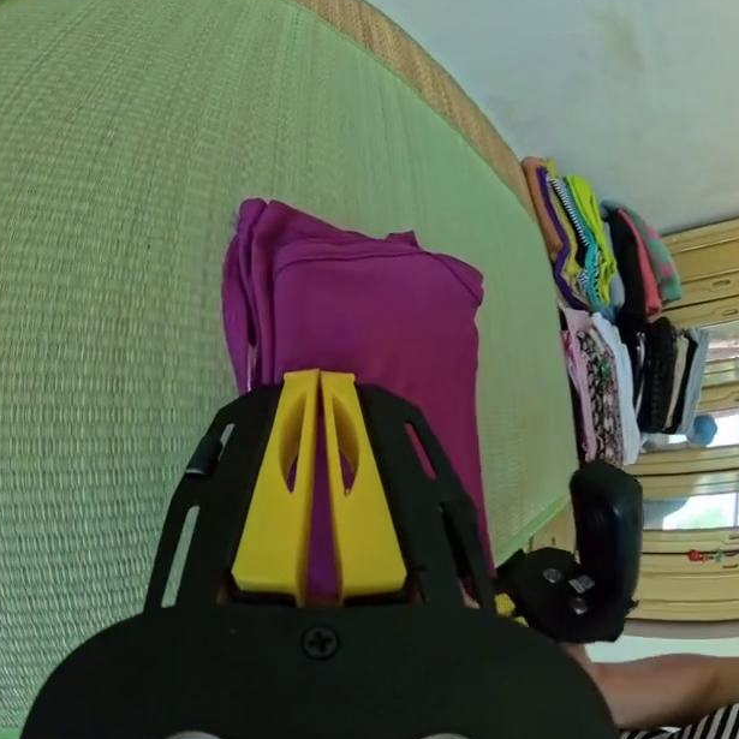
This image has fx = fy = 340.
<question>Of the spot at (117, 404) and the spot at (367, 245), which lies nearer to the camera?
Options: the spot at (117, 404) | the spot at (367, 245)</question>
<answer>the spot at (117, 404)</answer>
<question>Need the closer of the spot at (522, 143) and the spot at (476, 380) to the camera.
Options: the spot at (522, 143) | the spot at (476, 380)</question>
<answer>the spot at (476, 380)</answer>
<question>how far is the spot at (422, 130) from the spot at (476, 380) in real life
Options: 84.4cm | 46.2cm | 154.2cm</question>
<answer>46.2cm</answer>
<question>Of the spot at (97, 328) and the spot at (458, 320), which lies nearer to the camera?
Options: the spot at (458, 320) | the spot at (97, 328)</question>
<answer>the spot at (97, 328)</answer>
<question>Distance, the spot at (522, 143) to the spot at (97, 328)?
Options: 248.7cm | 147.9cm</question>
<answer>147.9cm</answer>
